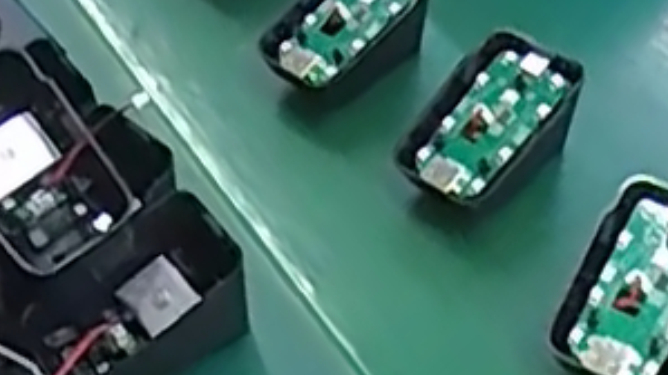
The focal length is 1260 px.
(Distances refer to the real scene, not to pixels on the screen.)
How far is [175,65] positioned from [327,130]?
8.5cm

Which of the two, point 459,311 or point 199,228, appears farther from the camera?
point 459,311

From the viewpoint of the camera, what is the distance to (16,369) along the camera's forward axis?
372 mm

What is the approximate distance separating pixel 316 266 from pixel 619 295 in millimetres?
112

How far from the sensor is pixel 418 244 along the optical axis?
0.462 meters

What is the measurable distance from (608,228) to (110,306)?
0.164m

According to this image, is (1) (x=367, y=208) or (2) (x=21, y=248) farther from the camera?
(1) (x=367, y=208)

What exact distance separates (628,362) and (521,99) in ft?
0.386

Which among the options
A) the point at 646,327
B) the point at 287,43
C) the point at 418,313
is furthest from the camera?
the point at 287,43

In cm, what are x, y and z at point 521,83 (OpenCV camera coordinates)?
(6.9, -3.8, 46.3)

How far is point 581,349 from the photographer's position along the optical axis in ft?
1.269

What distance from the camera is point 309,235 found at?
463mm

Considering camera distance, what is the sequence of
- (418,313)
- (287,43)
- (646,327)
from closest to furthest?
1. (646,327)
2. (418,313)
3. (287,43)

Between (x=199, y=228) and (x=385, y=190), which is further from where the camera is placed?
(x=385, y=190)

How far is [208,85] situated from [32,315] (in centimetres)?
17.2

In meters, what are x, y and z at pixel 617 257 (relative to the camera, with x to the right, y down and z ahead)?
(0.091, 0.023, 0.403)

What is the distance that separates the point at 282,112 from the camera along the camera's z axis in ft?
1.720

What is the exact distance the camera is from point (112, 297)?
40.9cm

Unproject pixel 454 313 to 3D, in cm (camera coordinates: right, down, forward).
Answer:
(4.2, 4.4, 44.0)

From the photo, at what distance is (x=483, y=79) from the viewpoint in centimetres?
46.8

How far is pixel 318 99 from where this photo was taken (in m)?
0.506

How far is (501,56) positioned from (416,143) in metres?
0.048

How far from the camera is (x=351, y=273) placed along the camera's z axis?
45.2 centimetres
